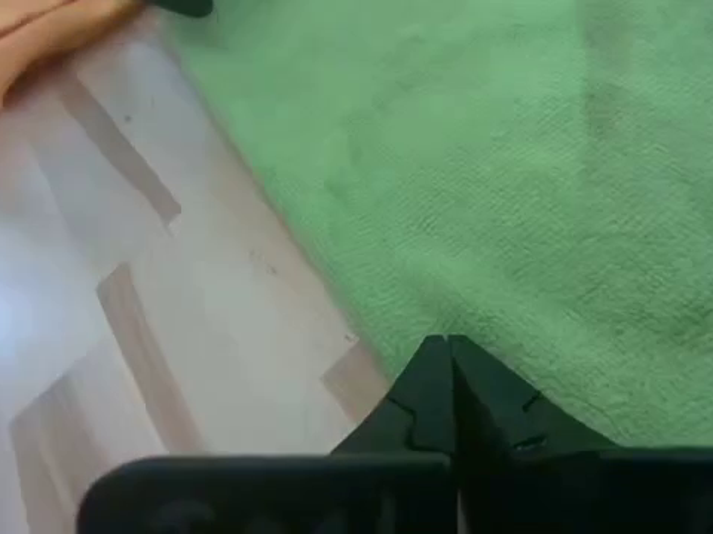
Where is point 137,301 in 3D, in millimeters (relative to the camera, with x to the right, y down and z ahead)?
(-70, 11, 161)

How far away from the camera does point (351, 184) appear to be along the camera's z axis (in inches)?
5.81

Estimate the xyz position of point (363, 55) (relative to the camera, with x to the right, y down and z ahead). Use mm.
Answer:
(3, -78, 178)

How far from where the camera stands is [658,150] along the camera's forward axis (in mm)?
109

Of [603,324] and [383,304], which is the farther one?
[383,304]

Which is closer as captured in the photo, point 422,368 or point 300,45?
point 422,368

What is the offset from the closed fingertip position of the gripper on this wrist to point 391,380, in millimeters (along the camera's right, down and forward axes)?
(-12, 7, 3)

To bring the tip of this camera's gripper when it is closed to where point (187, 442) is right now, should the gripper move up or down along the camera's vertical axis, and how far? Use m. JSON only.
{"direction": "down", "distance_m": 0.026}

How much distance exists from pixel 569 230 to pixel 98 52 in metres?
0.285

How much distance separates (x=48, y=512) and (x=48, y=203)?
13.6 centimetres

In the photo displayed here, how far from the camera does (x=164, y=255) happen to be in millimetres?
167

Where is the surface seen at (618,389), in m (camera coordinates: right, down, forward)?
(0.051, 0.024, 0.089)

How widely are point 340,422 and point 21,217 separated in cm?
18.8

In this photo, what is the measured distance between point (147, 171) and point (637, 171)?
175 millimetres

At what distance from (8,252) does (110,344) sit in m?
0.091

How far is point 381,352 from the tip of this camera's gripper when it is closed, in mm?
16

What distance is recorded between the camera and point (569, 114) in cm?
12.5

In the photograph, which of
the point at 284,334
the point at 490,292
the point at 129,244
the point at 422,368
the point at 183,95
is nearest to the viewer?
the point at 422,368

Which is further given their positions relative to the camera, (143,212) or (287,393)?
(143,212)

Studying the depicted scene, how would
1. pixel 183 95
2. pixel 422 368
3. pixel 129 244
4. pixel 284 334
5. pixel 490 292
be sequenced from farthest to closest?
pixel 183 95
pixel 129 244
pixel 284 334
pixel 490 292
pixel 422 368

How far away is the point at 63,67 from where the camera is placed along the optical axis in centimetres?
29.3

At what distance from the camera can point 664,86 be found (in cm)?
11.7

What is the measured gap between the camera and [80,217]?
20.1cm

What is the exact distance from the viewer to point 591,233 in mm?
105

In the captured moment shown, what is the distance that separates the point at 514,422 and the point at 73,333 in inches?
6.03

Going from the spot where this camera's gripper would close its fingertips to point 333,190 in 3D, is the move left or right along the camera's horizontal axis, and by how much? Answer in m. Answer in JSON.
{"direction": "left", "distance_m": 0.026}

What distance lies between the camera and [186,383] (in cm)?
13.5
